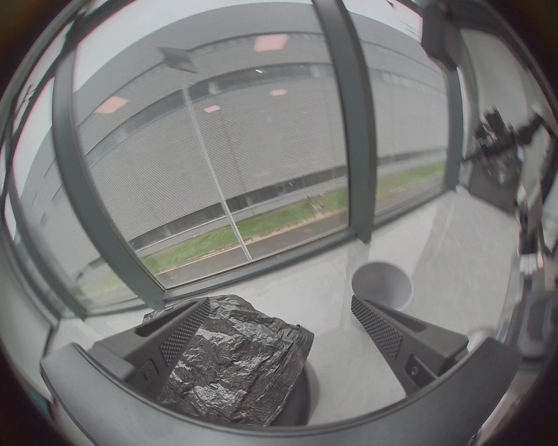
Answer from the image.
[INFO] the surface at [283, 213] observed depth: 806 millimeters
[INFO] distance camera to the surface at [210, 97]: 466 millimeters
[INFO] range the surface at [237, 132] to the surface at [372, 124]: 608 millimeters
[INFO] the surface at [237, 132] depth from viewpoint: 565 millimeters
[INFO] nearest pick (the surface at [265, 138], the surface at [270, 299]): the surface at [265, 138]
